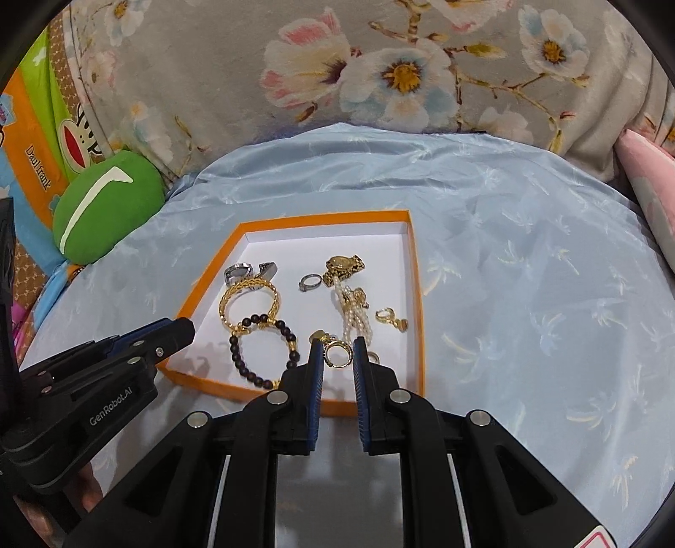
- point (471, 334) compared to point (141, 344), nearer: Point (141, 344)
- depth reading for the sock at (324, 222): Can't see any sock
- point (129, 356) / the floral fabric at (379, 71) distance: 50.1 cm
